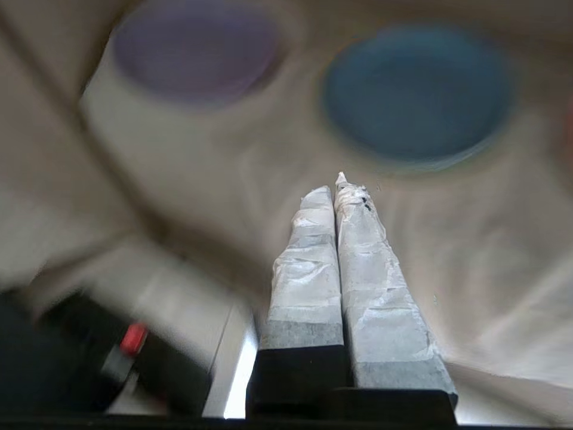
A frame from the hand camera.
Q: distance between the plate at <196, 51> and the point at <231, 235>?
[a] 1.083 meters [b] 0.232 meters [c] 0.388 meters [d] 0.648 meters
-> b
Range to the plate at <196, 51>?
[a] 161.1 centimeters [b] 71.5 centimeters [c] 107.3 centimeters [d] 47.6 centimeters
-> d
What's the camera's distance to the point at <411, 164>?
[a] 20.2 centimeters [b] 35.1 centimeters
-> b
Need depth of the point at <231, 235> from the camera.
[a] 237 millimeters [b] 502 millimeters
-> b
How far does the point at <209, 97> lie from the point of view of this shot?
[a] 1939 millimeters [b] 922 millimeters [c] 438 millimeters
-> c
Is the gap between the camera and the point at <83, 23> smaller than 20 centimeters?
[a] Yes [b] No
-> b
